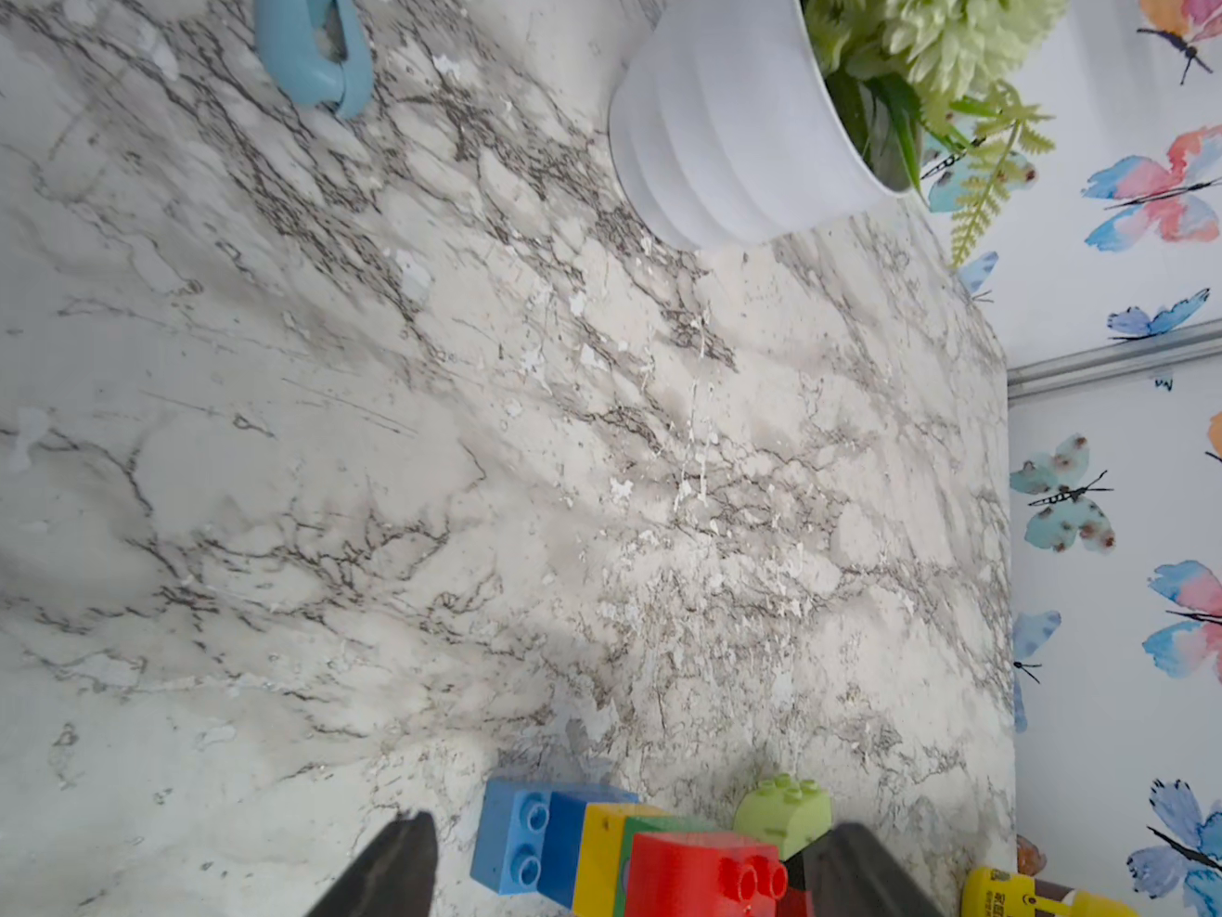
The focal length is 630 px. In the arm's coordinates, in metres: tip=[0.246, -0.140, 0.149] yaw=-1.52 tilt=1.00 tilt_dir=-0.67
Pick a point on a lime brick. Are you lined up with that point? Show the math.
Lime brick: at (782, 814)
Going straight down, the gripper lands at: (291, 742)
Gap right in the image ≈ 0.229 m
Gap up in the image ≈ -0.054 m
Image right, in the arm's axes = (cos(yaw), sin(yaw)) = (cos(-1.52), sin(-1.52)) = (0.051, -0.999)
Image up, in the arm's axes = (-sin(yaw), cos(yaw)) = (0.999, 0.051)
Move = gap right · image right + gap up · image up = 0.229 · (0.051, -0.999) + (-0.054) · (0.999, 0.051) = (-0.042, -0.232) m
New position = tip + move = (0.246, -0.140) + (-0.042, -0.232) = (0.204, -0.372) m
Distance to move = √((-0.042)² + (-0.232)²) = 0.236 m
Lined up (within 0.02 m)? 0.236 ≥ 0.02, so no
